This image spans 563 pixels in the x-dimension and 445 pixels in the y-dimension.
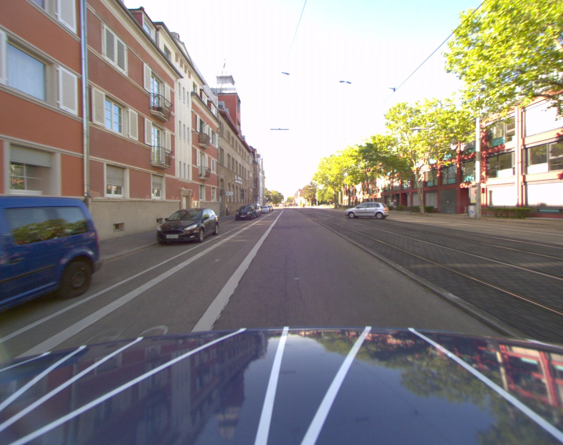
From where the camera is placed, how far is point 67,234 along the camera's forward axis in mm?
4703

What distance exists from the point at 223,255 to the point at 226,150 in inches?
1036

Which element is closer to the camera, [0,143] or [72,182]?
[0,143]

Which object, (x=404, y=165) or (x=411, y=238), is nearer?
(x=411, y=238)

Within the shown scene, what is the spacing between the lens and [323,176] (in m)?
73.0

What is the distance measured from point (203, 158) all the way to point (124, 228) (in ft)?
43.4

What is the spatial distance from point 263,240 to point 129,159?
8239 mm

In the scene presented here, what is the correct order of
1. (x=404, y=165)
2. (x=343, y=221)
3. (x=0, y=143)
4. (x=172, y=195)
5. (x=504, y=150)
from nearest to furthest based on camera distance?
(x=0, y=143), (x=172, y=195), (x=343, y=221), (x=504, y=150), (x=404, y=165)

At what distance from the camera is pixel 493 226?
1623 cm

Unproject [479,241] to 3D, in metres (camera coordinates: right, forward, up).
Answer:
(7.36, 8.93, -0.70)

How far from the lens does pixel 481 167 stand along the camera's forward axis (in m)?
20.2

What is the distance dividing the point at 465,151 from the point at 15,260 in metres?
36.1

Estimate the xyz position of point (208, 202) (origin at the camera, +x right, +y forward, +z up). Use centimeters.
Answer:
(-735, 2479, 210)

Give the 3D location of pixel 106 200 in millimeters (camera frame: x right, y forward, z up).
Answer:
(-7805, 10966, 1005)

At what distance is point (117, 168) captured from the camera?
38.5 ft

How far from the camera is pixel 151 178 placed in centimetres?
1460

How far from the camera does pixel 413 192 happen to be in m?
39.2

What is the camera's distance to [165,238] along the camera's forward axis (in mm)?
9524

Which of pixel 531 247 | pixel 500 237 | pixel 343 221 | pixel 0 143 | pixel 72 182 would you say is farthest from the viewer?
pixel 343 221

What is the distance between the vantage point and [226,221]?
23.5m

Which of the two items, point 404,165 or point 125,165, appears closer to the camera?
point 125,165

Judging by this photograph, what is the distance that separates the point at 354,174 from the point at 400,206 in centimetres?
1130

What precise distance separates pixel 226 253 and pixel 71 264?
4651 millimetres
